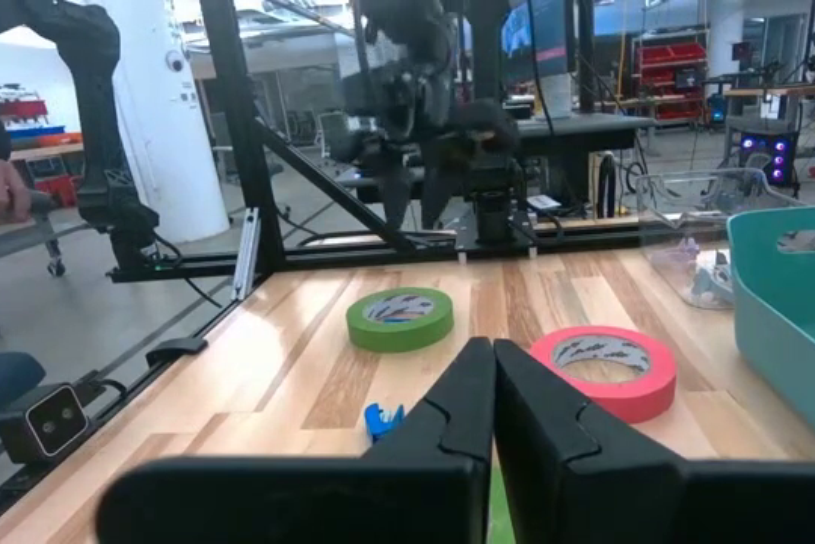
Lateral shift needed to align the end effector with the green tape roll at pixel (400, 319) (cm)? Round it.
6 to the left
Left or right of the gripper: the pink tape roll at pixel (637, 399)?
right
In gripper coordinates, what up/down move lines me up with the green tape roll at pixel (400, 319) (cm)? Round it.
17 down
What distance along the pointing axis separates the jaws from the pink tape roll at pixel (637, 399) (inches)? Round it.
8
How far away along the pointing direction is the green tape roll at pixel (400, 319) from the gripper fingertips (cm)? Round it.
38
